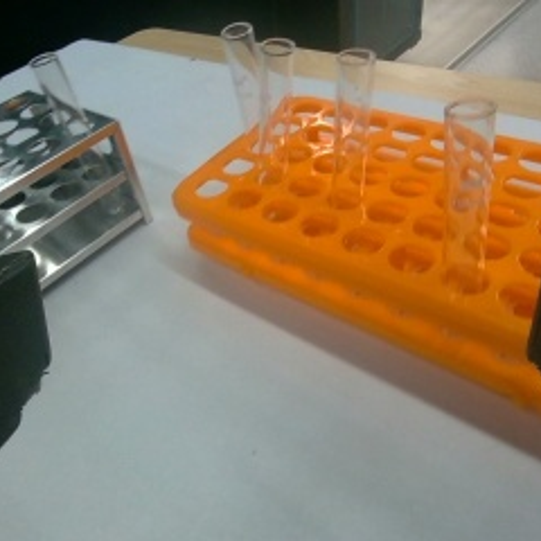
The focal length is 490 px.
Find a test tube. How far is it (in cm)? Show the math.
Position in the image: (469, 113)
Edge pixels: (446, 197), (488, 198)
Span in pixels = √((488 - 446)² + (198 - 197)²) = 42 px
Actual span ≈ 1.4 cm
Distance = focal length · actual span / span in pixels = 490 · 1.4 / 42 = 16.3 cm
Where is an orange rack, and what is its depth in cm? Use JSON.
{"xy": [334, 242], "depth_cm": 21.5}
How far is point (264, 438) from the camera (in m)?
0.21
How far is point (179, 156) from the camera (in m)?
0.38
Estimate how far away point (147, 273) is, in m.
0.29
